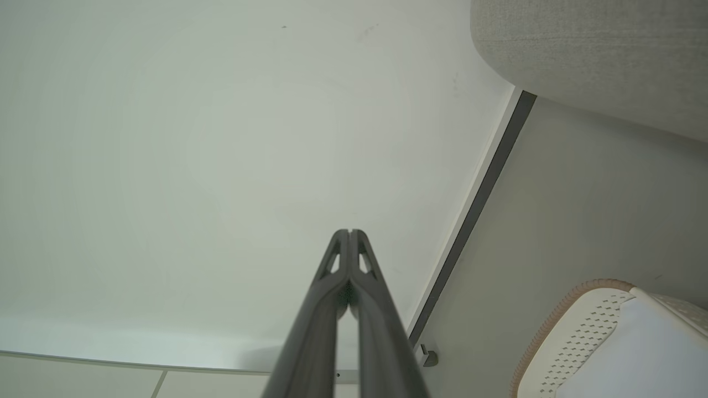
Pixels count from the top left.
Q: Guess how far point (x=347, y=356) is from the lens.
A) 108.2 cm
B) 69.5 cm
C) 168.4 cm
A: A)
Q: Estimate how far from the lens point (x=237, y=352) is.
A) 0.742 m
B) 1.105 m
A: B)
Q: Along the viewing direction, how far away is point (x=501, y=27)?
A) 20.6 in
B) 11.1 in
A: B)
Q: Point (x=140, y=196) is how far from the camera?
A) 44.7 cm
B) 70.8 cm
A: B)
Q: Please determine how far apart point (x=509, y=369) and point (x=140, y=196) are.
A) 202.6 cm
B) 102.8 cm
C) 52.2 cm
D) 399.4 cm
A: B)
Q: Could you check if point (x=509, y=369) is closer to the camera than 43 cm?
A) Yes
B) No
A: B)
